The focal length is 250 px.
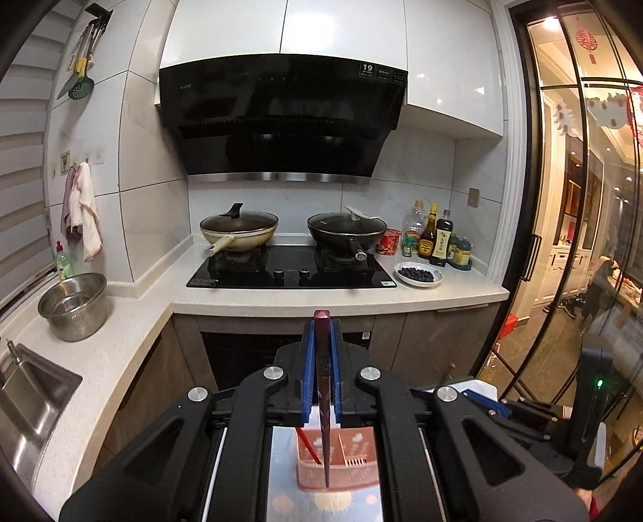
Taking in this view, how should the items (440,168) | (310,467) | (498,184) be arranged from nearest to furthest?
(310,467)
(498,184)
(440,168)

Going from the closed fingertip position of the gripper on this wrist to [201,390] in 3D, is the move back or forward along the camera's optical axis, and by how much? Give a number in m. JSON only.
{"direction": "back", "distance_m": 0.071}

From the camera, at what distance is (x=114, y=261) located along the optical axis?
1.983 feet

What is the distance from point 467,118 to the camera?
2.473ft

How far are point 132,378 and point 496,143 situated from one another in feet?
5.180

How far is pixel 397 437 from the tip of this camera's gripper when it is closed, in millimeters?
87

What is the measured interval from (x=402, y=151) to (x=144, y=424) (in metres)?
1.548

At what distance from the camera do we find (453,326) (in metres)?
0.875

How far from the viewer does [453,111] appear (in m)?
0.740

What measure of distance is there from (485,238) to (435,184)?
0.436 m

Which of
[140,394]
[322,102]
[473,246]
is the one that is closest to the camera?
[140,394]

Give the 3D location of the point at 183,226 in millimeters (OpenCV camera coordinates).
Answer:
(-685, -168, 1083)

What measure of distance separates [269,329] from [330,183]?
768mm

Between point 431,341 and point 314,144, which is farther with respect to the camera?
point 314,144

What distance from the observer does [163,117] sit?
26.34 inches

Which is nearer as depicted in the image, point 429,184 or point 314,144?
point 314,144

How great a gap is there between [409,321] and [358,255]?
35.1cm

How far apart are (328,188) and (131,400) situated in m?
1.177

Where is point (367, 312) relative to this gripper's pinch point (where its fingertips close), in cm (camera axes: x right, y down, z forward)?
(14.4, 13.2, 64.2)

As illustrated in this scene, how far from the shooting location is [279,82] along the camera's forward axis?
663 millimetres

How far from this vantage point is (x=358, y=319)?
31.23 inches

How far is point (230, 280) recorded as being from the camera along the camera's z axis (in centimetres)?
83.6

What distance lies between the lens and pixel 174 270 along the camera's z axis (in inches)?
34.61

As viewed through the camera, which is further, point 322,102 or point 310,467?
point 322,102

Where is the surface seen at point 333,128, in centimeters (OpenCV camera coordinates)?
(4.5, -52.8, 89.0)

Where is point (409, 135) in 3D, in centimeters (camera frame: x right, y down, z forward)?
(46.8, -66.6, 114.3)

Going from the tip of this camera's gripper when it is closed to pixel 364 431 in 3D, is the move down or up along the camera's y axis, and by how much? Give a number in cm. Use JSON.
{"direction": "down", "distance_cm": 21.5}
